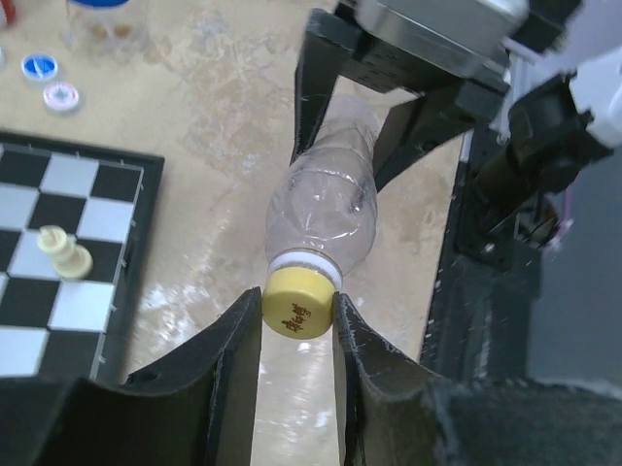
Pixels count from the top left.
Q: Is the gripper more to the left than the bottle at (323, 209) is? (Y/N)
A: Y
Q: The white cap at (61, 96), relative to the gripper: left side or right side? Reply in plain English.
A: To center on the white cap at (61, 96), the arm must translate left.
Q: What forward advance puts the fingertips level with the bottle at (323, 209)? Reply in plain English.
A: Measured along the approach axis, the fingertips are short of the bottle at (323, 209) by 0.039 m.
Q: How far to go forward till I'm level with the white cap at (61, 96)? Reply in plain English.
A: The along-axis distance from the fingertips to the white cap at (61, 96) works out to 0.249 m.
